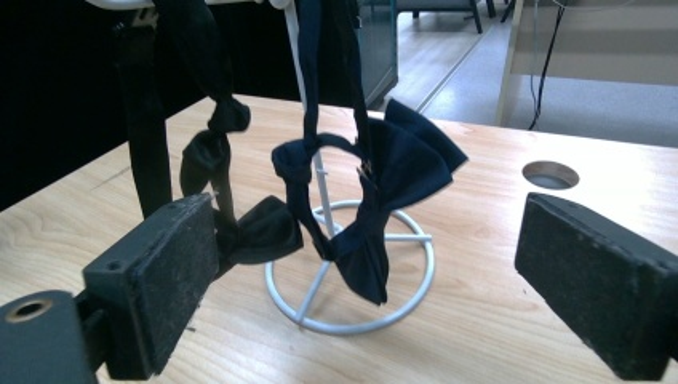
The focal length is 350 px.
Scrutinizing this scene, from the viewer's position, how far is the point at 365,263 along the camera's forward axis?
0.633ft

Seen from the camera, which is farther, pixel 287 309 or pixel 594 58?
pixel 594 58

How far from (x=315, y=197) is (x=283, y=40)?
112.3 cm

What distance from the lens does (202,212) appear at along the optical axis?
0.088 meters

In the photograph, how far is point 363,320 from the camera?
241 millimetres

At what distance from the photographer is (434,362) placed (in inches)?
8.36

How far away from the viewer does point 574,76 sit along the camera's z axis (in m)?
1.213

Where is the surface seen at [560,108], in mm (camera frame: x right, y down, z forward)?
(1082, -408, 1682)

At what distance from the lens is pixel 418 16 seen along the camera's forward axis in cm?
335.0

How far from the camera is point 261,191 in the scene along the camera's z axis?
37.5 cm

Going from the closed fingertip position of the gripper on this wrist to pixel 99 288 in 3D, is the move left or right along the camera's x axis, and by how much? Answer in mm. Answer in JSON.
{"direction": "left", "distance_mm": 50}

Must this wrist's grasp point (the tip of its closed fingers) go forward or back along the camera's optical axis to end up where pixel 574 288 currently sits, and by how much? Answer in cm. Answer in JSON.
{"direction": "back", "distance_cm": 3.9}

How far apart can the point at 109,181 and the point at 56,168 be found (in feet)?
2.270

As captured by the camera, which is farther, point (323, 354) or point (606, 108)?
point (606, 108)

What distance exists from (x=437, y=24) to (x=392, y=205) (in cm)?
334.1

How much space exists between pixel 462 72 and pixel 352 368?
226.3 centimetres

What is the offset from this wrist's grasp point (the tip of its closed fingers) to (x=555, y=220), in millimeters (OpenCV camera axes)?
(40, 0, -34)

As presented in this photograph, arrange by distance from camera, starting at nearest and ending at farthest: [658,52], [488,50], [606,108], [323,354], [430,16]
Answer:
[323,354] < [658,52] < [606,108] < [488,50] < [430,16]

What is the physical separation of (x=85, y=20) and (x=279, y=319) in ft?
3.518

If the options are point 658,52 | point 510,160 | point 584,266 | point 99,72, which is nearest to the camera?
point 584,266

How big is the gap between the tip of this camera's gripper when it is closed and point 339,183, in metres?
0.256

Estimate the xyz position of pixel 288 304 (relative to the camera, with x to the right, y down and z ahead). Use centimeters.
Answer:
(-3.7, 8.4, 25.8)

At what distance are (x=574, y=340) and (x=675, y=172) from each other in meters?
0.227

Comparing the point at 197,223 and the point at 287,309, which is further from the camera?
the point at 287,309

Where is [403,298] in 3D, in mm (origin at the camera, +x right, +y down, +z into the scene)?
(47, 77, 251)

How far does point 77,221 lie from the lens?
0.374 meters

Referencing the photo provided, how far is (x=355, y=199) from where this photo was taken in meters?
0.345
